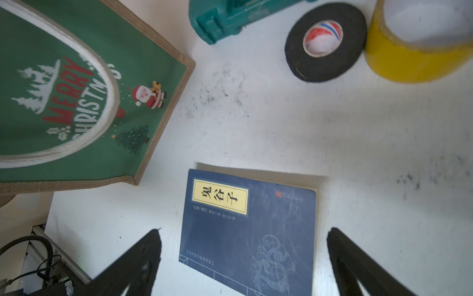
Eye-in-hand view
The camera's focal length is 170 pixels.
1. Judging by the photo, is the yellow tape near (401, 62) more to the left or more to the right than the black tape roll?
right
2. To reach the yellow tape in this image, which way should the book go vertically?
up
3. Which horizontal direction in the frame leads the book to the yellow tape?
right
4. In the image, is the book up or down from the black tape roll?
down
